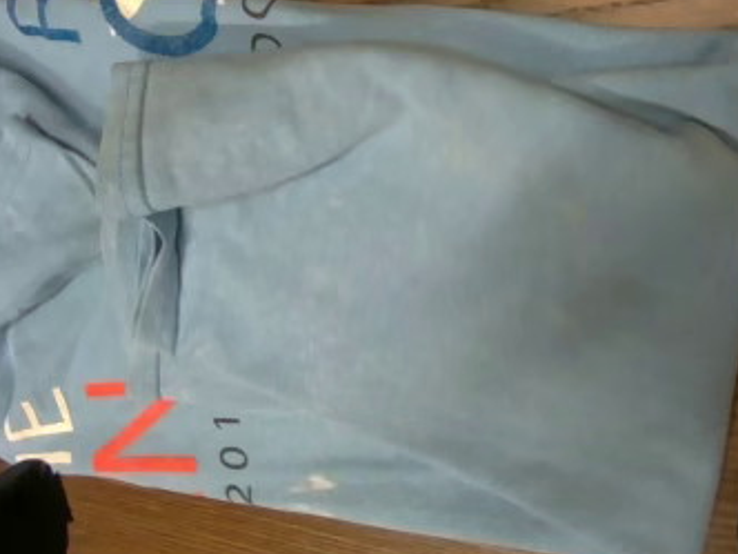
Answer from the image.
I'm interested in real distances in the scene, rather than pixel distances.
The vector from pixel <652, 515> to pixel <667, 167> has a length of 4.9 in.
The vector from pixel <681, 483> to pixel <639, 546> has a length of 1.2 in.
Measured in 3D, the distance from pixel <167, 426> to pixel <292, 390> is 2.9 in.
